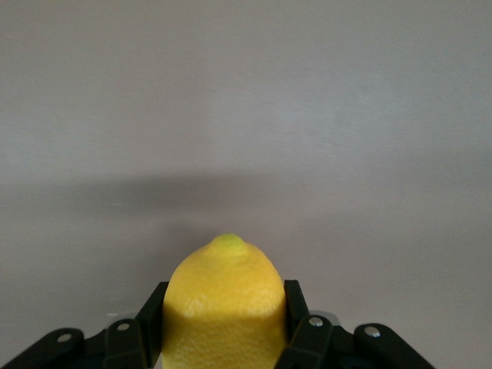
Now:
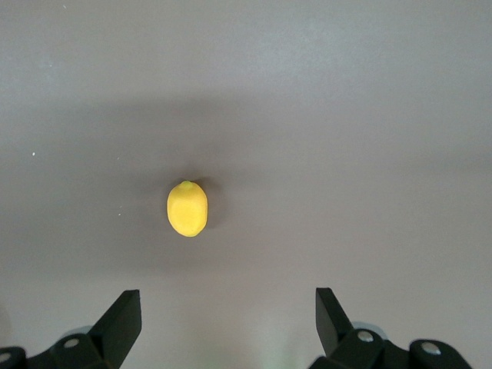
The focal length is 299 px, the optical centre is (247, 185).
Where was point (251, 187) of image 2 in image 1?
[366, 266]
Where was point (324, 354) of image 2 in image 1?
on the gripper
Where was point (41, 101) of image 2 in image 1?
out of view
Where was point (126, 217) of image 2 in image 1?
hidden
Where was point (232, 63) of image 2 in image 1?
[335, 26]
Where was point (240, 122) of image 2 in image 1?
[347, 137]
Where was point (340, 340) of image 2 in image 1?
on the gripper
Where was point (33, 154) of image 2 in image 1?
out of view
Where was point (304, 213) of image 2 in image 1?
[470, 317]
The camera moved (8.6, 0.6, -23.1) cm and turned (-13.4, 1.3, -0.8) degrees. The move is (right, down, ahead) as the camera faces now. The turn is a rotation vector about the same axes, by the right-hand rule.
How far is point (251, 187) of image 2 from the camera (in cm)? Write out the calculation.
Same point in image 1: (366, 266)
Lens distortion: small
With the camera's turn undone = (366, 266) rotated by (13.4, -1.3, 0.8) degrees = (354, 195)
Shift in x = 354 − 251 = 103 px
Pixels from centre = 354 − 247 = 107 px
Depth = (focal length × move right − pixels from centre × move ahead) ÷ shift = (299 × 8.6 − 107 × (-23.1)) ÷ 103 = (2571.4 − (-2471.7)) ÷ 103 = 5043.1 ÷ 103 = 49.0 cm
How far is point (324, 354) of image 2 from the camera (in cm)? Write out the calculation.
Same point in image 1: it moves with the camera, so can't triangulate
Depth ≈ 61.4 cm
